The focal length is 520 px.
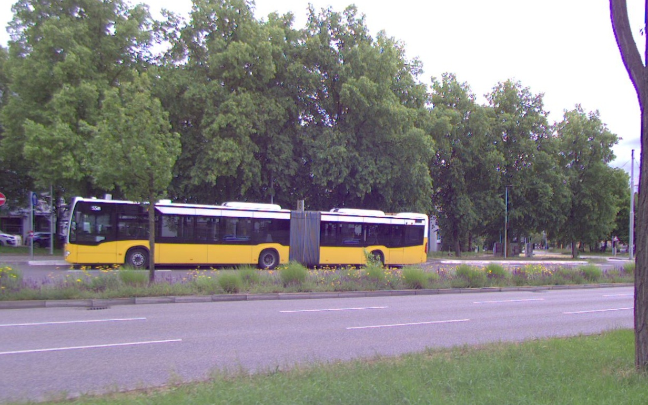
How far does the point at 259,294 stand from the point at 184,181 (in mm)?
15451

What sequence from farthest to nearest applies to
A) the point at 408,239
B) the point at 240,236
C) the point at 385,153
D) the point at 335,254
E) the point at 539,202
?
1. the point at 539,202
2. the point at 385,153
3. the point at 408,239
4. the point at 335,254
5. the point at 240,236

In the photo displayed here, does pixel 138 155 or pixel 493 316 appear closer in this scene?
pixel 493 316

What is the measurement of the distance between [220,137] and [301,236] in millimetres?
6051

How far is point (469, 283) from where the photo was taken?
1924 cm

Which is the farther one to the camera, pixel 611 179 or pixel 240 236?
pixel 611 179

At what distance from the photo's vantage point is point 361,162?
30077 millimetres

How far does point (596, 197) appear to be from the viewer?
164ft

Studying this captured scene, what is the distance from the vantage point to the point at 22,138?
26.8m

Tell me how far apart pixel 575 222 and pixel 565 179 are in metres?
5.72

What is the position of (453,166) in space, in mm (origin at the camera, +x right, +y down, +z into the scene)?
(11382, -3024, 45039)

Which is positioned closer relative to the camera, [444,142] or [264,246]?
[264,246]

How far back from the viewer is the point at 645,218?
5291 mm

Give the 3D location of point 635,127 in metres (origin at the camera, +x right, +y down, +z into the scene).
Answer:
(3.39, -0.79, 5.52)

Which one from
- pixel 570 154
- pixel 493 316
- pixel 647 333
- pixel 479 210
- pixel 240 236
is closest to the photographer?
pixel 647 333

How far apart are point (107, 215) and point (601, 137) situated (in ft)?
142

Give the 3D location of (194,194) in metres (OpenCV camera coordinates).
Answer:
(-7.12, -0.37, 29.23)

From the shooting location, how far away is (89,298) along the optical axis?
13.2 metres

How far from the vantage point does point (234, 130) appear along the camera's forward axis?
86.8 ft

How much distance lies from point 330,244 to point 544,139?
29.1m

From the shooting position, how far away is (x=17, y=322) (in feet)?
31.8

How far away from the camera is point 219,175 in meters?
28.9

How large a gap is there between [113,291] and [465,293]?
10360 millimetres
